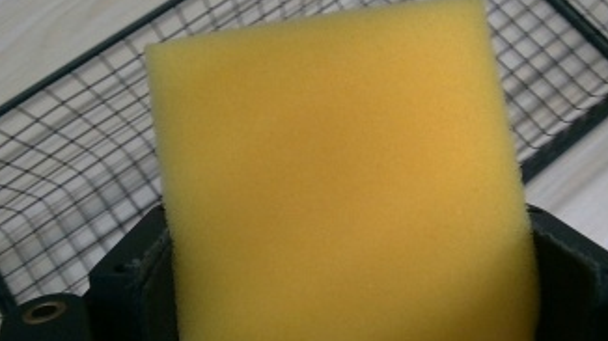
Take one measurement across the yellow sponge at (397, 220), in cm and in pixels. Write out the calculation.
True size ≈ 6.8 cm
Edge pixels: (177, 252), (522, 203)
Size in pixels = sqrt((522 - 177)^2 + (252 - 203)^2) = 348 px
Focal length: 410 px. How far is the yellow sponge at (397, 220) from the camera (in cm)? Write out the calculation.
Depth = focal length * true size / size in pixels = 410 * 6.8 / 348 = 8.0 cm
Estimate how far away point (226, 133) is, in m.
0.08
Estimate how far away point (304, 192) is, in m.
0.08
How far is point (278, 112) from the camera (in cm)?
7.6
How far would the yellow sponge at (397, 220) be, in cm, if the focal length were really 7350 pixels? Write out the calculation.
Depth = focal length * true size / size in pixels = 7350 * 6.8 / 348 = 143.6 cm
